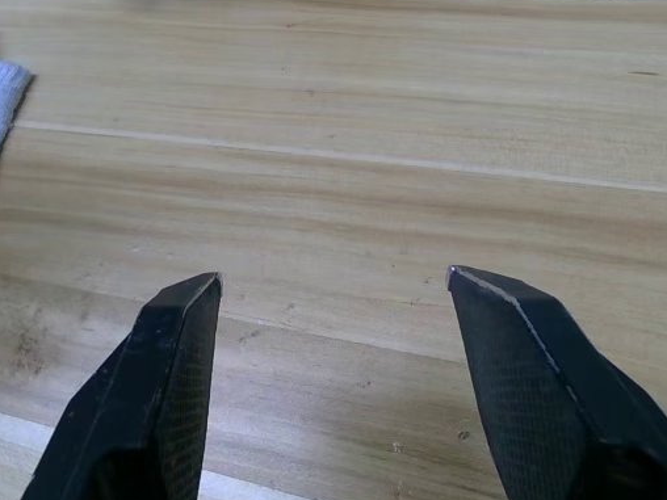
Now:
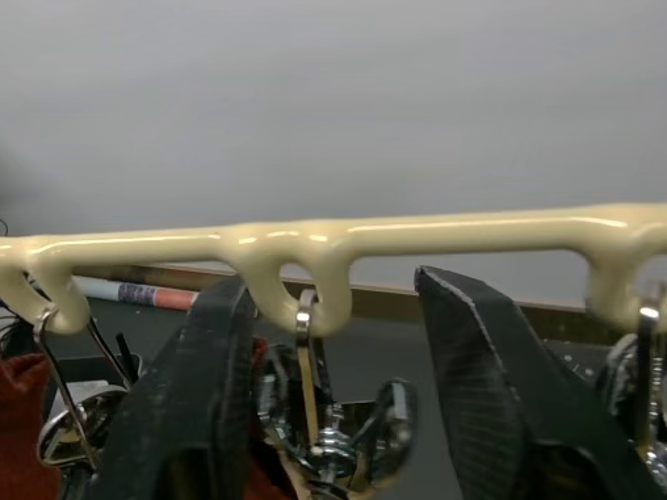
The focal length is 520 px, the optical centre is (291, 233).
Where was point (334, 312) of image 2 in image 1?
moved
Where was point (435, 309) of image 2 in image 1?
on the gripper
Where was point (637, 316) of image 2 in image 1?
moved
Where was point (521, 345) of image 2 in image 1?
on the gripper
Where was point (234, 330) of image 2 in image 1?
on the gripper
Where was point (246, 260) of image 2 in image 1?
moved
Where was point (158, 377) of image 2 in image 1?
on the gripper
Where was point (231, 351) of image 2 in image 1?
on the gripper
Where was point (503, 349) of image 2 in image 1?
on the gripper
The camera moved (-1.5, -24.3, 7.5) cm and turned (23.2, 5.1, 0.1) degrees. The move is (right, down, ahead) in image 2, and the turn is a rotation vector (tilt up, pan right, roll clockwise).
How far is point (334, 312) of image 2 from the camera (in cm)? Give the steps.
In image 1: it moved, so can't triangulate
Depth ≈ 10.1 cm
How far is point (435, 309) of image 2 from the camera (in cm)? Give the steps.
In image 1: it moves with the camera, so can't triangulate
Depth ≈ 9.4 cm
